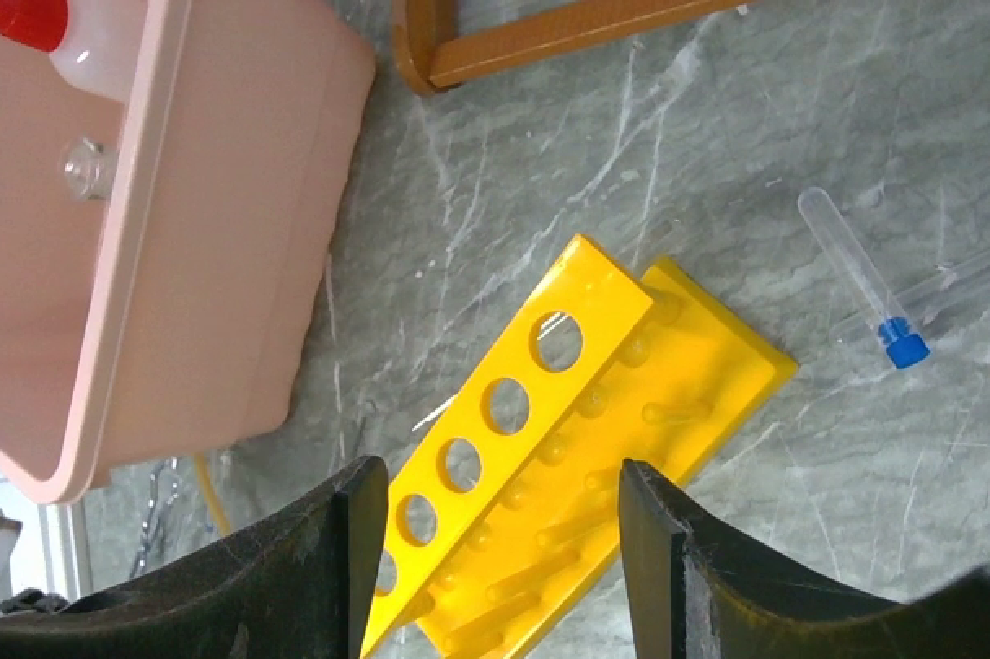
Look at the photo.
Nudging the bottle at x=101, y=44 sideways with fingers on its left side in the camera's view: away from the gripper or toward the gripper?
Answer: toward the gripper
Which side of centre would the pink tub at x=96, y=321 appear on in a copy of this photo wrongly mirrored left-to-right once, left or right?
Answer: right
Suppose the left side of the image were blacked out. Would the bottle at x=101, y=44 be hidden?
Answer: yes
